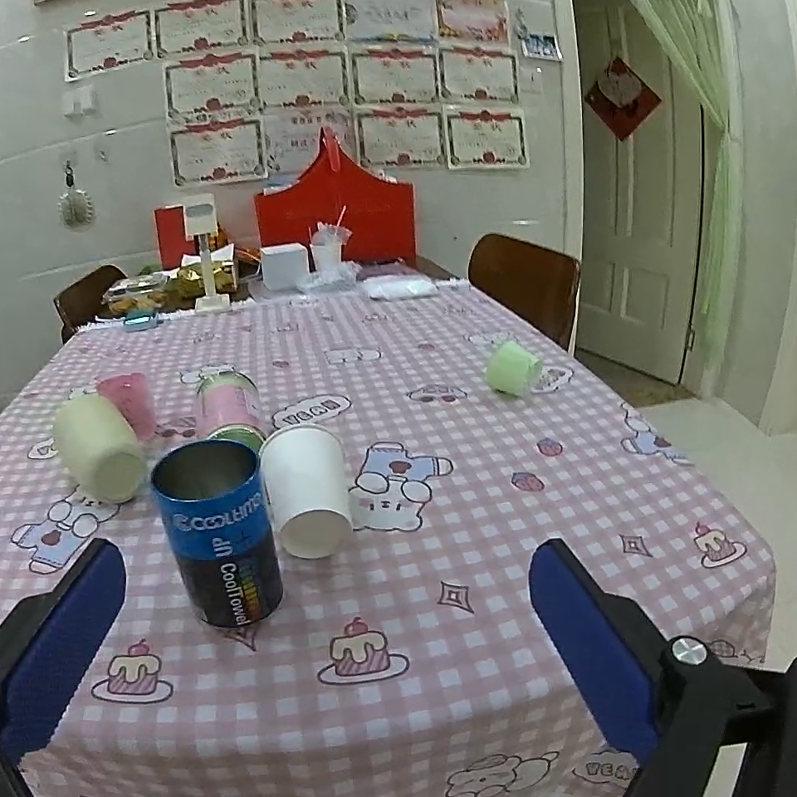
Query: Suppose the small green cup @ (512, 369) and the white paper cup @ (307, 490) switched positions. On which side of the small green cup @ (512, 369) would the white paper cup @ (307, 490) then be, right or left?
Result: Right.
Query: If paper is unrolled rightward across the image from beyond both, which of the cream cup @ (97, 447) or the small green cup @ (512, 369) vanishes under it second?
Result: The small green cup.
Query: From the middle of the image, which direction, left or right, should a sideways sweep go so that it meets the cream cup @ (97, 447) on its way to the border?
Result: Left.
